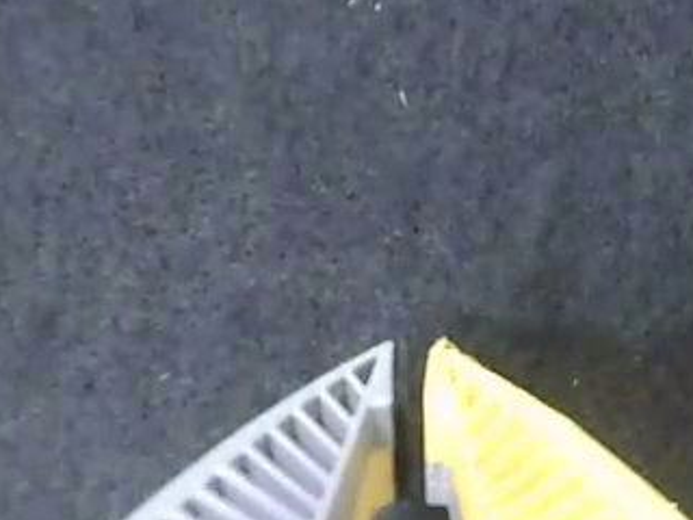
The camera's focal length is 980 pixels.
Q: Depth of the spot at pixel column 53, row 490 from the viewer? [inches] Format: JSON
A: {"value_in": 5.6}
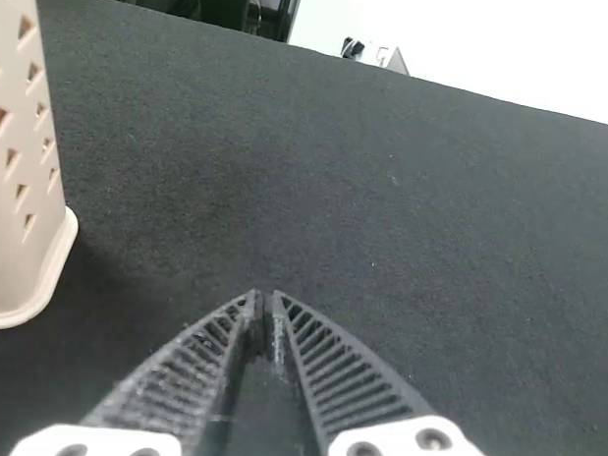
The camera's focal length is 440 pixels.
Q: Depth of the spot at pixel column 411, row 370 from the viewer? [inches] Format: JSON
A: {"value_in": 9.0}
